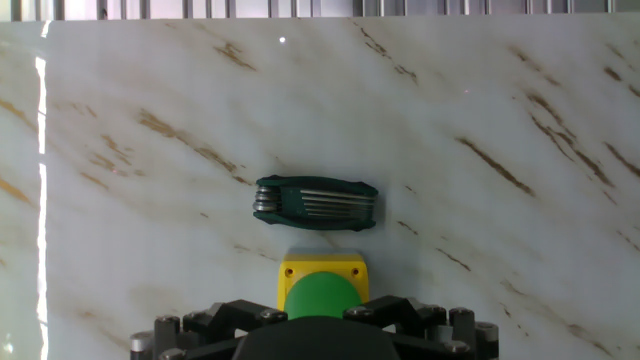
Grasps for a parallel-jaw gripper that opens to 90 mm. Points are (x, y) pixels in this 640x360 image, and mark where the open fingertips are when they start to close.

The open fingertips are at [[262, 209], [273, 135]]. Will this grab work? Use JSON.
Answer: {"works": false, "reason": "finger_hits_object"}

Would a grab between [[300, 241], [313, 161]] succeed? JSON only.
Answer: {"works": true}

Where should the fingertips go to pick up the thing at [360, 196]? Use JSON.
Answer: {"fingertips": [[312, 239], [319, 165]]}

